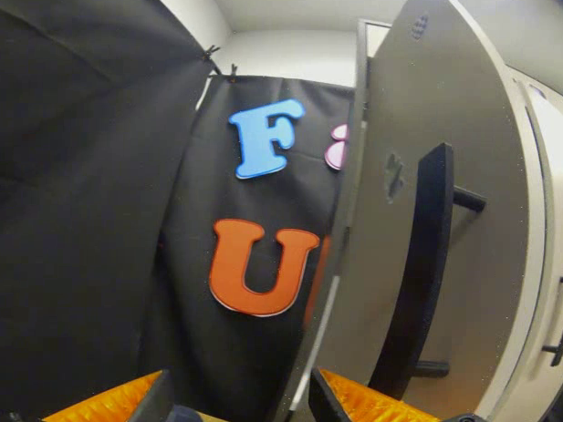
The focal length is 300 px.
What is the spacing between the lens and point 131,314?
729 mm

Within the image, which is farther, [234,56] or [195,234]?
[234,56]

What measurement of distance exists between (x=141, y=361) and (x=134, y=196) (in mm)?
605

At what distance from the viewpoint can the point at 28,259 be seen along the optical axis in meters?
0.432

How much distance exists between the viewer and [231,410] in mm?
755

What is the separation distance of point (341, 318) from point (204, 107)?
3.398 feet

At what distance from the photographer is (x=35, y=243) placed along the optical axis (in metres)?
0.450

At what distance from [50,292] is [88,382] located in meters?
0.332

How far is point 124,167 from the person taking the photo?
70.4 centimetres

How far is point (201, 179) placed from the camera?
0.962 metres

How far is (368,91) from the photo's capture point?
1.409 ft

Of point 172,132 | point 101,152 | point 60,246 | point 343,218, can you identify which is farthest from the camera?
point 172,132

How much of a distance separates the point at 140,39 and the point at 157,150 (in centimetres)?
43.0

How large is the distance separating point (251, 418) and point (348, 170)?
94.4cm

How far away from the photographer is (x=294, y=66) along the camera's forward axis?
1536mm

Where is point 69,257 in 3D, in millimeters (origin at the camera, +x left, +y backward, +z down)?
(488, -539, 109)

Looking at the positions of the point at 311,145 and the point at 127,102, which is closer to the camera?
the point at 127,102

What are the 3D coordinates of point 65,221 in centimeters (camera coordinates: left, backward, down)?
(48.5, -52.9, 1.0)

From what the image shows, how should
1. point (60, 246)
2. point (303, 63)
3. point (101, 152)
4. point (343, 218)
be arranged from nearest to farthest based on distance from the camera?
point (343, 218), point (60, 246), point (101, 152), point (303, 63)

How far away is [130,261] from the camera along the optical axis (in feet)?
2.421

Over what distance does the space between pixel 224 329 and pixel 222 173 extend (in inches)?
23.35

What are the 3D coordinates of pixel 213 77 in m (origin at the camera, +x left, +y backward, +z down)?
(0.272, -1.122, -0.665)
